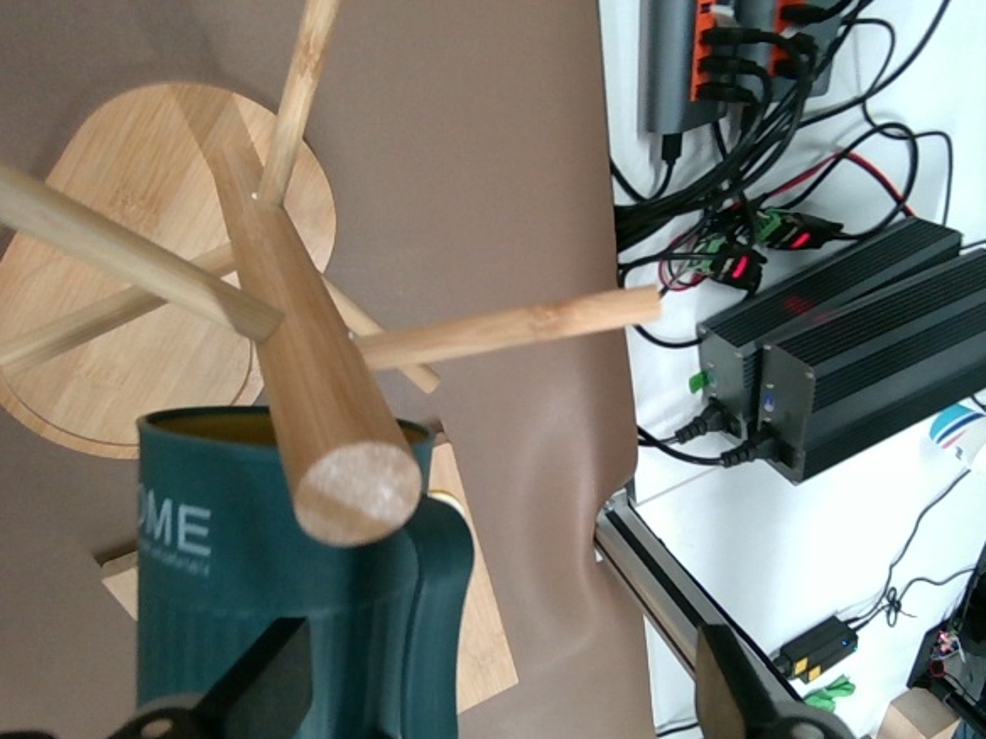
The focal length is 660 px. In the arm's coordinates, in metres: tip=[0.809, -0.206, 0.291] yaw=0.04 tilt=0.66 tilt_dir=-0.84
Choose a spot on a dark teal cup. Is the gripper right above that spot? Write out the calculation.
Dark teal cup: pixel (230, 564)
Spot straight below the gripper: (303, 277)
Gap right in the image ≈ -0.054 m
Gap up in the image ≈ 0.034 m (measured in the arm's xy plane; from this camera angle, the point appears below the landing spot)
Image right, in the arm's axes = (cos(yaw), sin(yaw)) = (cos(0.04), sin(0.04)) = (0.999, 0.040)
Image up, in the arm's axes = (-sin(yaw), cos(yaw)) = (-0.040, 0.999)
Move = gap right * image right + gap up * image up = -0.054 * (0.999, 0.040) + 0.034 * (-0.040, 0.999) = (-0.055, 0.032) m
New position = tip + move = (0.809, -0.206) + (-0.055, 0.032) = (0.754, -0.174) m
Distance to move = sqrt((-0.055)^2 + 0.032^2) = 0.064 m
Lined up (within 0.02 m)? 0.064 >= 0.02, so no
